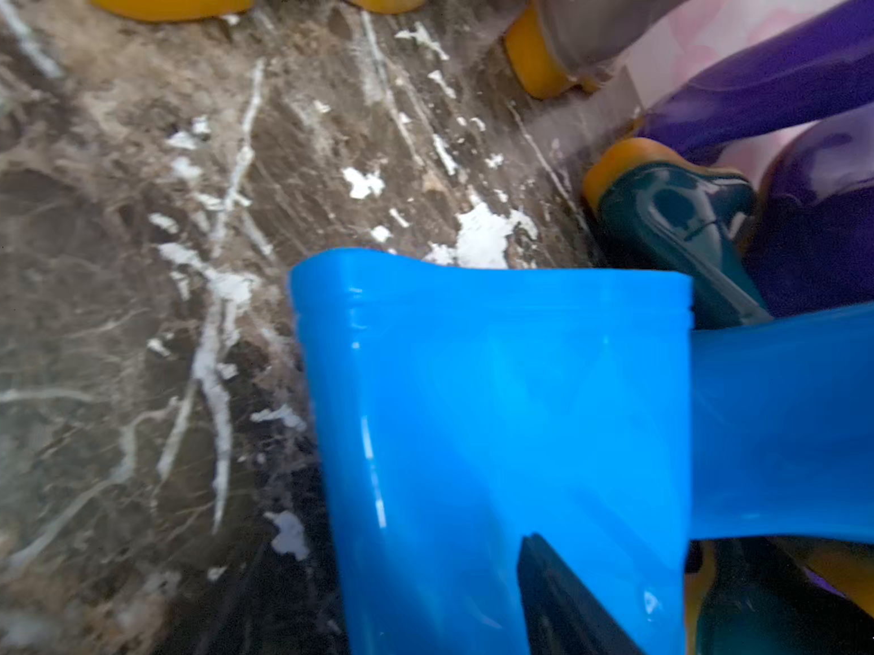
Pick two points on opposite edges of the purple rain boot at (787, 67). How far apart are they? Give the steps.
Real size ≈ 6.6 cm
Opposite edges: (776, 35), (808, 121)
Size in the image = sqrt((808 - 776)^2 + (121 - 35)^2) = 92 px
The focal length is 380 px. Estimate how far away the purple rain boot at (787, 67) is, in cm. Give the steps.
Depth = focal length * real size / size in the image = 380 * 6.6 / 92 = 27.3 cm
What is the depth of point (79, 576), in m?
0.100
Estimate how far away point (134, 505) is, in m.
0.110
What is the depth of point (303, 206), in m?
0.162
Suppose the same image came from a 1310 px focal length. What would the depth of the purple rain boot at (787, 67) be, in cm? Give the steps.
Depth = focal length * real size / size in the image = 1310 * 6.6 / 92 = 94.0 cm
